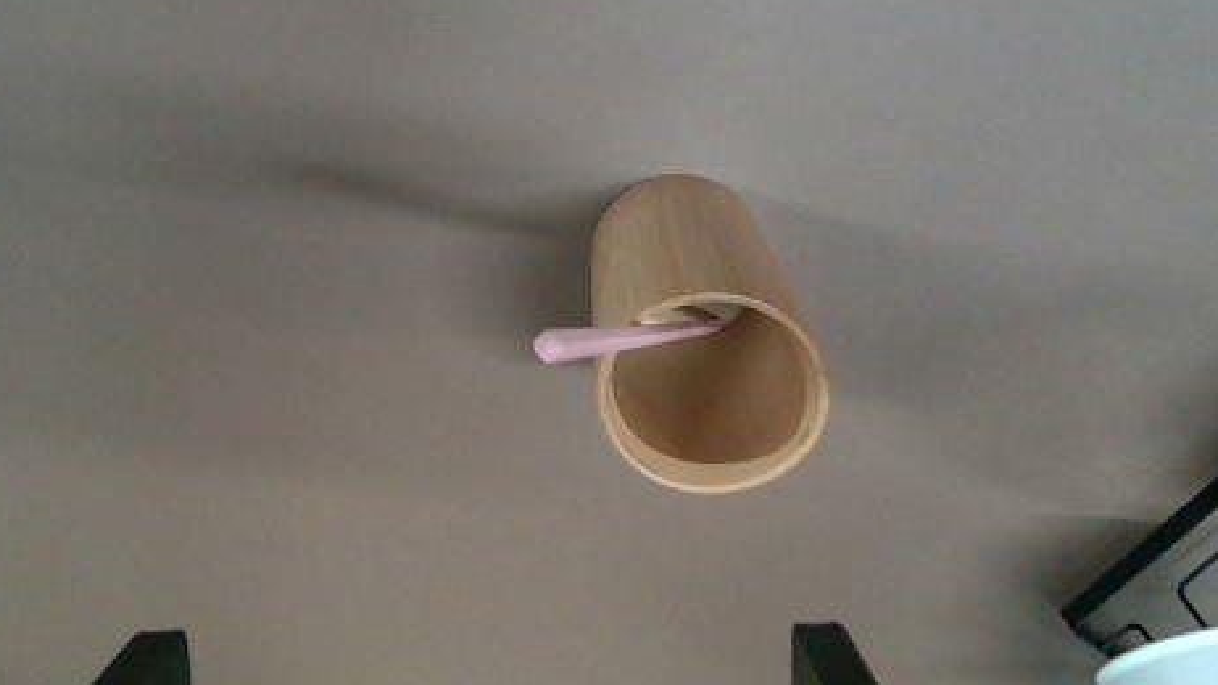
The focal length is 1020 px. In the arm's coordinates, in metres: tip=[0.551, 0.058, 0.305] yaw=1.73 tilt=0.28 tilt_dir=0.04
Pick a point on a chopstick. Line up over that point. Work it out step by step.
Chopstick: pixel (623, 335)
Spot straight below the gripper: (551, 140)
Error right in the image: about 0.027 m
Error up in the image: about -0.035 m
Image right, in the arm's axes = (cos(yaw), sin(yaw)) = (cos(1.73), sin(1.73)) = (-0.159, 0.987)
Image up, in the arm's axes = (-sin(yaw), cos(yaw)) = (-0.987, -0.159)
Move = error right * image right + error up * image up = 0.027 * (-0.159, 0.987) + (-0.035) * (-0.987, -0.159) = (0.030, 0.032) m
Goal = tip + move = (0.551, 0.058) + (0.030, 0.032) = (0.581, 0.090) m
Distance to move = sqrt(0.030^2 + 0.032^2) = 0.044 m
Lined up before the move (within 0.02 m)? 0.044 >= 0.02, so no
